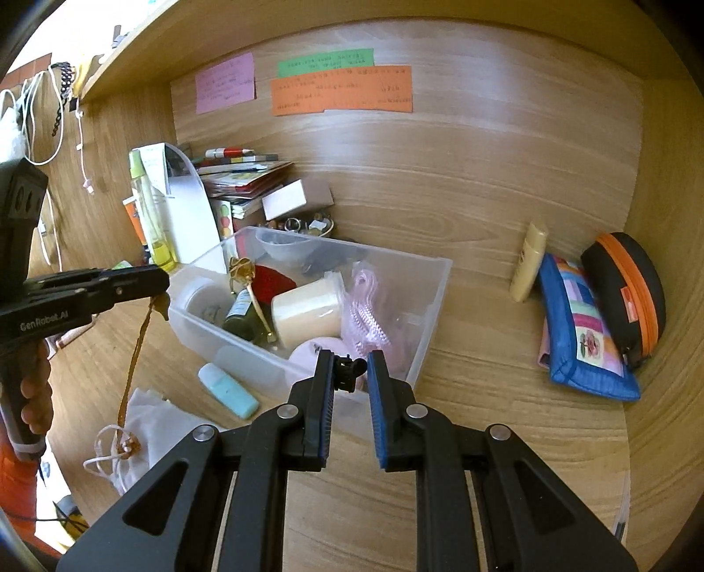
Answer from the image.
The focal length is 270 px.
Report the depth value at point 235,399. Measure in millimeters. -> 204 mm.
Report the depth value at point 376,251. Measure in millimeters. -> 265 mm.
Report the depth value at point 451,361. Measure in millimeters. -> 244 mm.
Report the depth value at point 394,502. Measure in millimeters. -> 147 mm.
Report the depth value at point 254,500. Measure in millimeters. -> 42 mm.
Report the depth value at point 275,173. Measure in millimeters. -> 353 mm.
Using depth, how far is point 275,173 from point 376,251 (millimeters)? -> 205 mm.
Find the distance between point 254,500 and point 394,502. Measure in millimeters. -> 154 mm.
